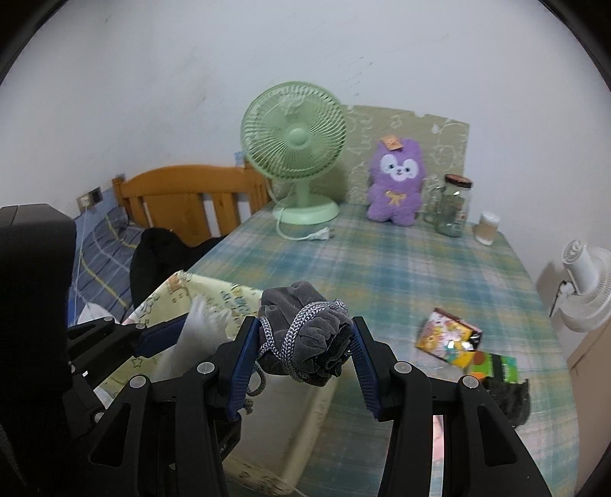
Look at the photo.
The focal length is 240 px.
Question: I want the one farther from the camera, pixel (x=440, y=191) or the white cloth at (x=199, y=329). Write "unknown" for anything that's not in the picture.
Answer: Comparing how far pixel (x=440, y=191) and the white cloth at (x=199, y=329) are from the camera, the farther is pixel (x=440, y=191).

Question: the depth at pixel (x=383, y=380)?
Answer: The camera sees pixel (x=383, y=380) at a depth of 71 mm.

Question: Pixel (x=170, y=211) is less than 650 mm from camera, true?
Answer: no

